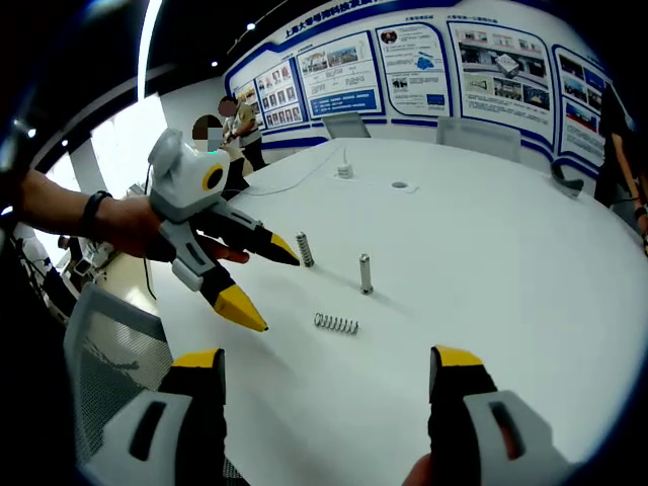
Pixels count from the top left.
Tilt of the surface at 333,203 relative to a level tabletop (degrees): 0 degrees
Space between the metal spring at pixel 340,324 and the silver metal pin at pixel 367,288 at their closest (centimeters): 4.4 cm
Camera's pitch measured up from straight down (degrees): 54 degrees
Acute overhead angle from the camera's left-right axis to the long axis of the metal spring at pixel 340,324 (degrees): 21 degrees
